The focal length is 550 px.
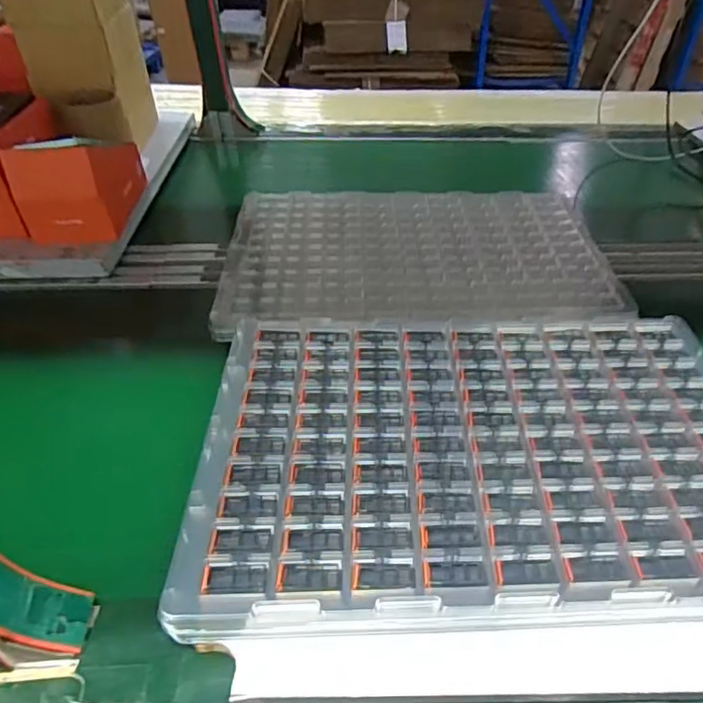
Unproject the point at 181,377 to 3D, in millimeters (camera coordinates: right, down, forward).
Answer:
(-248, 44, 852)

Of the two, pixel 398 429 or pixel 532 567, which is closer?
pixel 532 567

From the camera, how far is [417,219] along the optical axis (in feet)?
2.44

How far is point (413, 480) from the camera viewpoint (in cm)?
39.9

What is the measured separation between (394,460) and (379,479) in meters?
0.02

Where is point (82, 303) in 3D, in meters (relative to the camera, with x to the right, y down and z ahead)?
(-0.343, -0.057, 0.764)

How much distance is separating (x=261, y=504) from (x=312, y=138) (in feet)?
2.92

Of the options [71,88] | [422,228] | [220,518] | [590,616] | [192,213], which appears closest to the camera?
[590,616]

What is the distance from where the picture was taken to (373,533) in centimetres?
36.7

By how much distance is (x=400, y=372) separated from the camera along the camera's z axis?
1.624 feet

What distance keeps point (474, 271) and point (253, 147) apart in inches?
25.95

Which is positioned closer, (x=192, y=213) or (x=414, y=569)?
(x=414, y=569)

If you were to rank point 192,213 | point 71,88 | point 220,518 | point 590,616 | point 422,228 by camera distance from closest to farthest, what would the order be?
point 590,616
point 220,518
point 422,228
point 71,88
point 192,213

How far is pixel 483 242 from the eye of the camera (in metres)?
0.69

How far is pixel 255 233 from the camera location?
0.71 metres

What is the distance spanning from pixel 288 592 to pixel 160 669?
0.10 metres

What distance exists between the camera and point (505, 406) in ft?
1.50

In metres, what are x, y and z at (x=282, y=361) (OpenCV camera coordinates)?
(-0.059, 0.011, 0.513)

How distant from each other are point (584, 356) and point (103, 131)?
75.0 centimetres

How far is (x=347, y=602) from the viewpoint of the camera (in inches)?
13.00

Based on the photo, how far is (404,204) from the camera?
2.588 ft

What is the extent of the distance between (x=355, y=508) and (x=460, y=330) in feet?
0.76

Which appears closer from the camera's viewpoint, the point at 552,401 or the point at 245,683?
the point at 245,683
